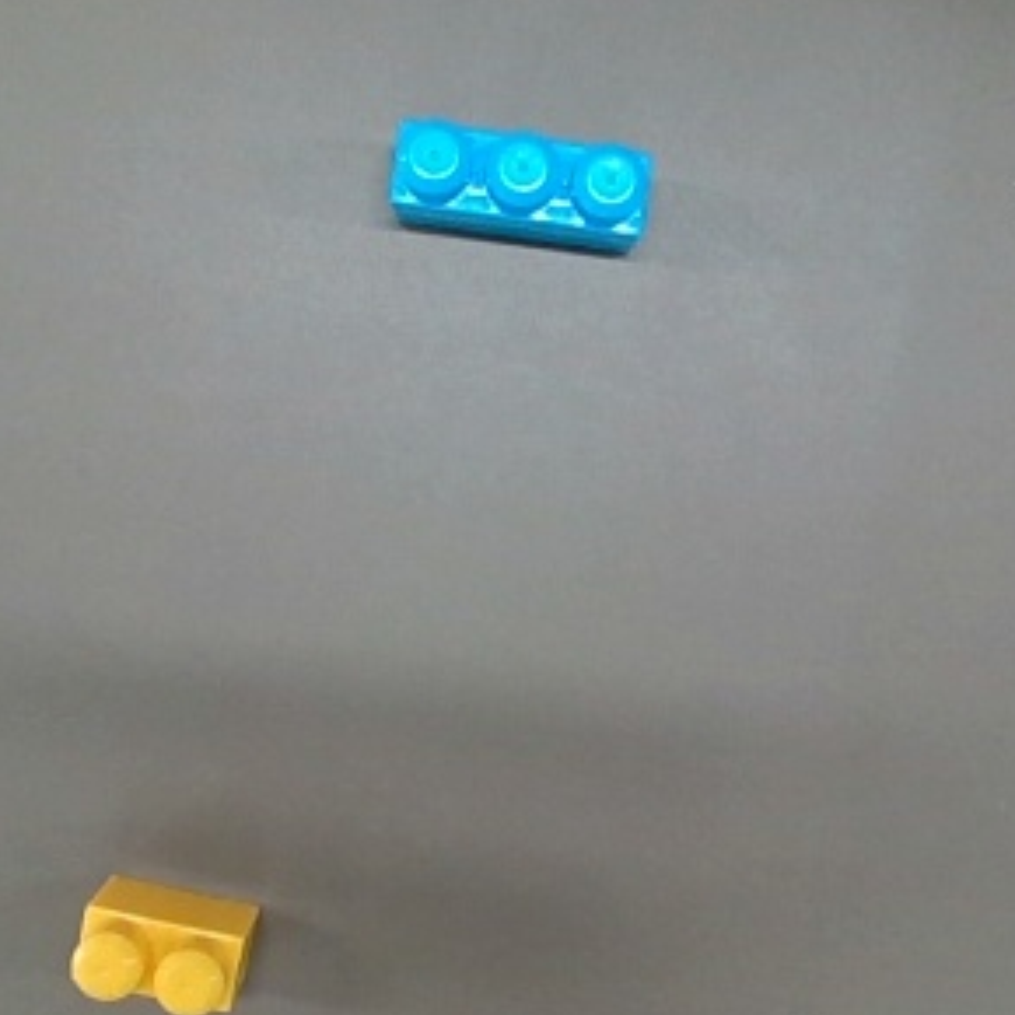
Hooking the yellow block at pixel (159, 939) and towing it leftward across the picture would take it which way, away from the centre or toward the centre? away from the centre
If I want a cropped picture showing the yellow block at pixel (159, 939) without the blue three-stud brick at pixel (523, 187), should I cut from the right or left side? right
